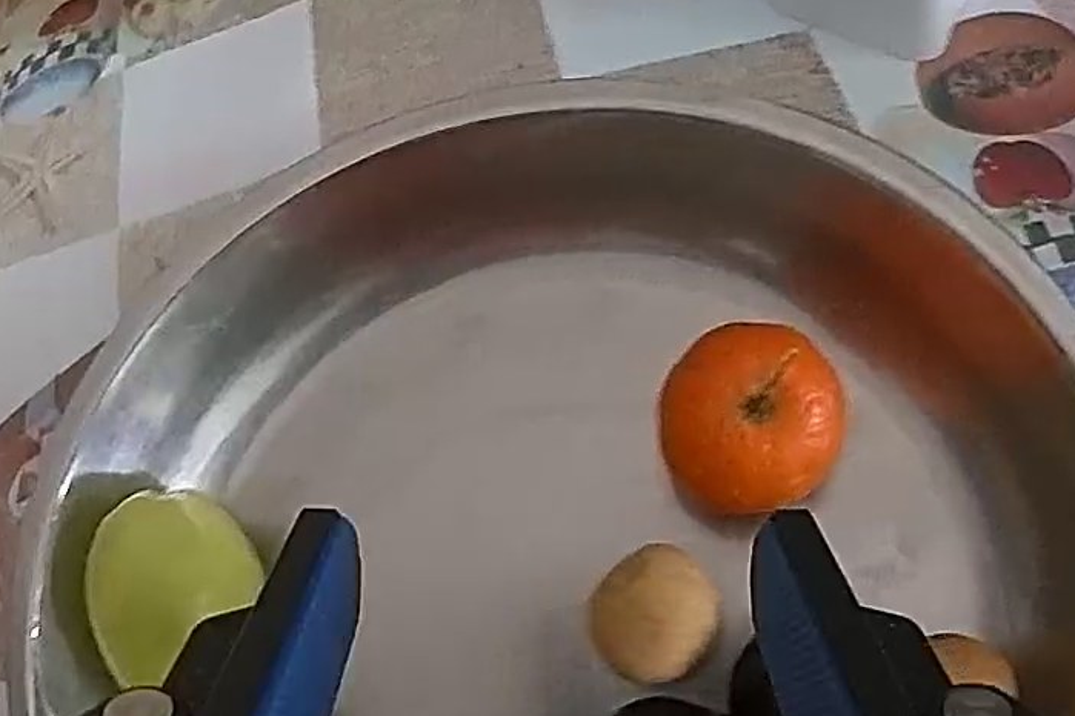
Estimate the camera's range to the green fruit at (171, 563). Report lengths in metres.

around 0.172 metres

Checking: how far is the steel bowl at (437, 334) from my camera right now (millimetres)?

around 215 millimetres

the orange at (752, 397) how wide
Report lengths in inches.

around 1.4 inches

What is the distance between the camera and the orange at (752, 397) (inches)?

around 6.6 inches

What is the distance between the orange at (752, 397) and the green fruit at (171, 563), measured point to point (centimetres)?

around 11.7 centimetres

